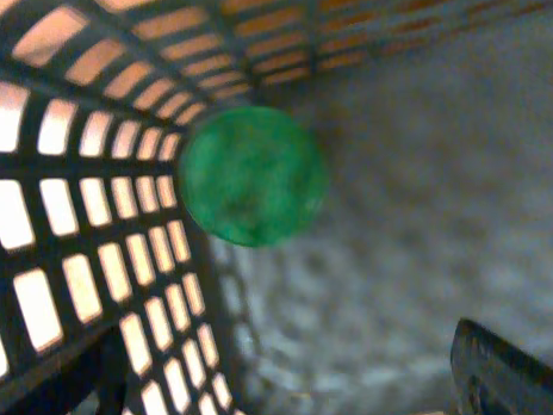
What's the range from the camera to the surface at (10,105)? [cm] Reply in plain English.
The surface at (10,105) is at a depth of 12.9 cm.
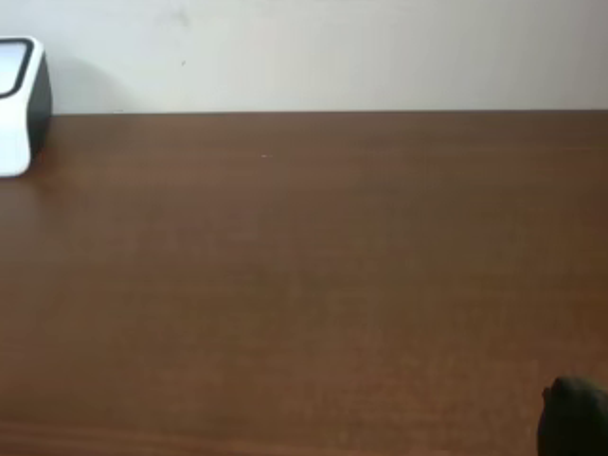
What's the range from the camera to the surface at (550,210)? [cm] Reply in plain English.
The surface at (550,210) is at a depth of 47.7 cm.
